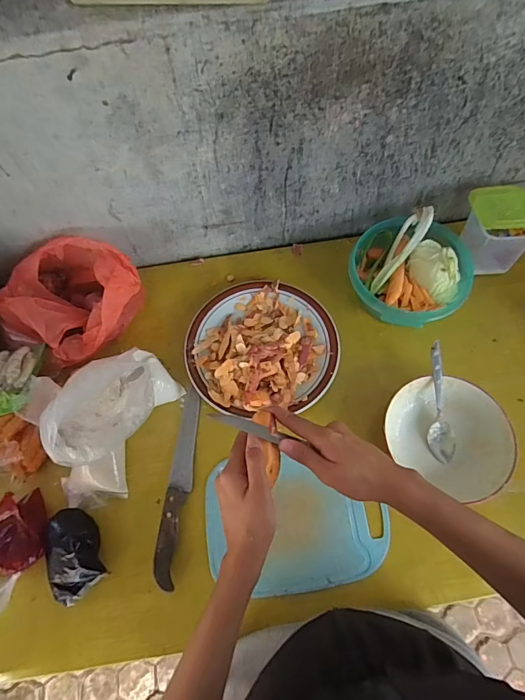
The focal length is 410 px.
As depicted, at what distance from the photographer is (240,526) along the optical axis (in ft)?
1.17

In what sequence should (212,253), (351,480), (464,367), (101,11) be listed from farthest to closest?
(212,253), (464,367), (101,11), (351,480)

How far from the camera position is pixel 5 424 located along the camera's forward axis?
1.908 ft

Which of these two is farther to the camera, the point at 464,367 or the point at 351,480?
the point at 464,367

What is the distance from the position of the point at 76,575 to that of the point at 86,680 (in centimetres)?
90.1

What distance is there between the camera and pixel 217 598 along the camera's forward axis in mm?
343

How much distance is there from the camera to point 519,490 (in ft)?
1.91

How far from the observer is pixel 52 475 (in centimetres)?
60.6

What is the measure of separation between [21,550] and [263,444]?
1.266 ft

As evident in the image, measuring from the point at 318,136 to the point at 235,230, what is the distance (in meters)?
0.22

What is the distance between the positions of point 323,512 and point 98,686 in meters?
1.04

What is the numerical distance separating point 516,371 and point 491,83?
16.81 inches

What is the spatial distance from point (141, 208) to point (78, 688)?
1290mm

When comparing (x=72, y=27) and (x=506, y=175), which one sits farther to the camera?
(x=506, y=175)

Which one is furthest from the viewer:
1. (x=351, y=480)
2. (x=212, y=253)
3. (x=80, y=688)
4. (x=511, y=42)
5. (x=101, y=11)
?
(x=80, y=688)

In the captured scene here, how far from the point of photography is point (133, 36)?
429mm

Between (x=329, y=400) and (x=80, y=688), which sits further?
(x=80, y=688)

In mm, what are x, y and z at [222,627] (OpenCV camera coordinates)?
(-33, 232, 341)

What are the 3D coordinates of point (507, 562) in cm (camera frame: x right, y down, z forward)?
(20.8, 18.0, 34.6)

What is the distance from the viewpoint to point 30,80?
1.471ft

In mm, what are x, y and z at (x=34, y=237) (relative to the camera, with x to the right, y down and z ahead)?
(-375, -185, 669)

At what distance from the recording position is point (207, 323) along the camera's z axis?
68.4 cm

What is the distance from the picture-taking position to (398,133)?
1.990 ft
